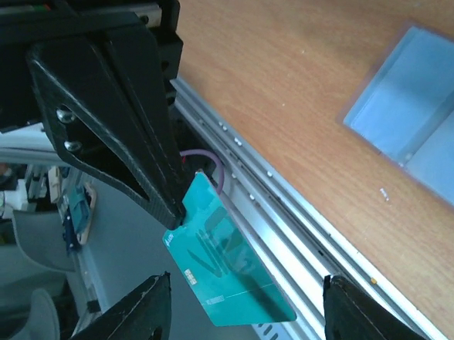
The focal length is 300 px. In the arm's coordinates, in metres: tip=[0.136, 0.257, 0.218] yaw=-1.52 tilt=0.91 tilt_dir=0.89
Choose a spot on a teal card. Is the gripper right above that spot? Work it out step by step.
Teal card: at (230, 281)
Going straight down, the gripper lands at: (255, 287)
Gap right in the image ≈ -0.017 m
Gap up in the image ≈ -0.001 m
Image right, in the arm's axes = (cos(yaw), sin(yaw)) = (cos(-1.52), sin(-1.52)) = (0.051, -0.999)
Image up, in the arm's axes = (-sin(yaw), cos(yaw)) = (0.999, 0.051)
Move = gap right × image right + gap up × image up = -0.017 × (0.051, -0.999) + (-0.001) × (0.999, 0.051) = (-0.002, 0.017) m
New position = tip + move = (0.136, 0.257) + (-0.002, 0.017) = (0.134, 0.274) m
Distance to move = √((-0.002)² + 0.017²) = 0.017 m
Lined up (within 0.02 m)? 0.017 < 0.02, so yes
